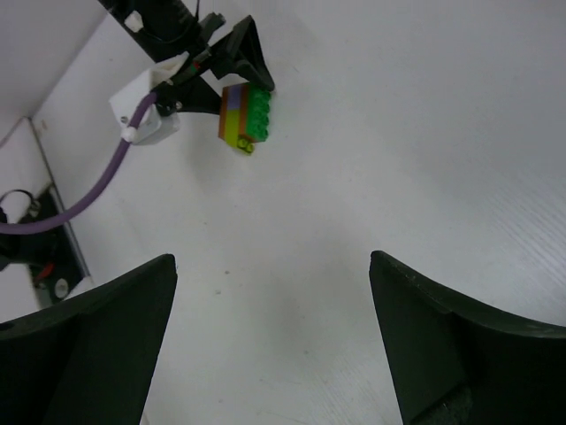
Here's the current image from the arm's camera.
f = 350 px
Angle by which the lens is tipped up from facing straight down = 29 deg
